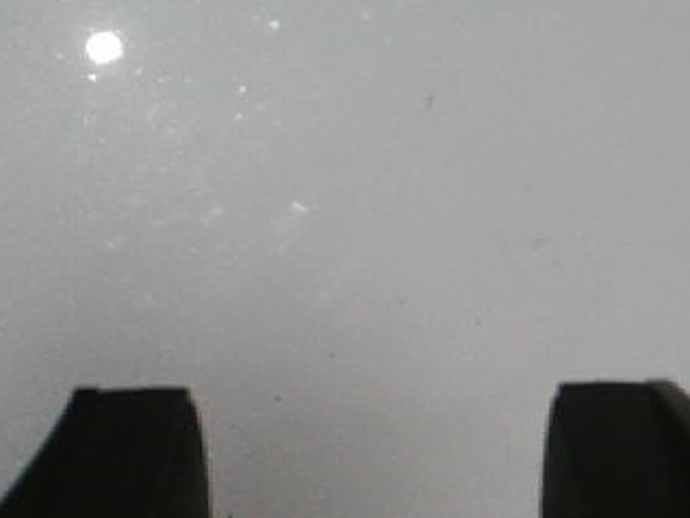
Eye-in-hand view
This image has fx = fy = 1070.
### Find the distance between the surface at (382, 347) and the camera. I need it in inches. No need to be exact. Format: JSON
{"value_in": 13}

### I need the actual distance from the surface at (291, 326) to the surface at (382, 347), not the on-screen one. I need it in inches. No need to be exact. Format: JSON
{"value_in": 1}

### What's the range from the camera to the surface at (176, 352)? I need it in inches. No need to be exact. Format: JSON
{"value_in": 13}

